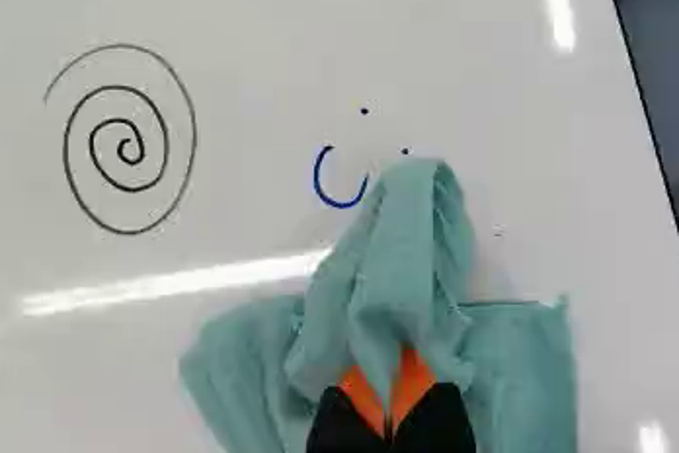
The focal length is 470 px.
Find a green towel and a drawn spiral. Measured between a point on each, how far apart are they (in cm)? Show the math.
Green towel: at (260, 364), depth ~ 20.7 cm
Drawn spiral: at (129, 129), depth ~ 24.3 cm
Offset in the image plane ~ 14.1 cm
Depth offset = 24.3 - 20.7 = 3.6 cm
Distance = sqrt(offset in the image plane**2 + depth offset**2) = sqrt(14.1**2 + 3.6**2) = 14.6 cm
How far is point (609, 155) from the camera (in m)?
0.243
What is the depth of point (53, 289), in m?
0.233
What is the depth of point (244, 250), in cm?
23.6
